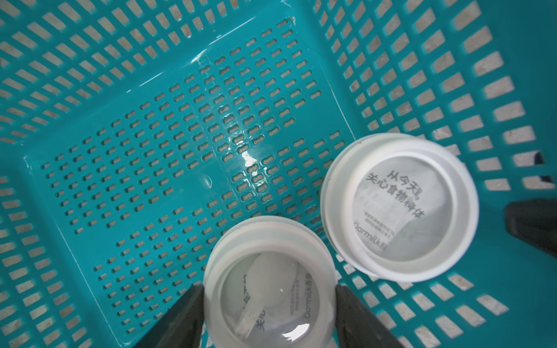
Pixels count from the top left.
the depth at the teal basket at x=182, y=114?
approximately 182 millimeters
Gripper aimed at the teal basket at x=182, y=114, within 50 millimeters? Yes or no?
no
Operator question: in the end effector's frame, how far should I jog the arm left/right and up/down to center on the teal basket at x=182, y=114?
left: 83 millimeters; up: 58 millimeters
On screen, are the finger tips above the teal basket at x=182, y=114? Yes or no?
no
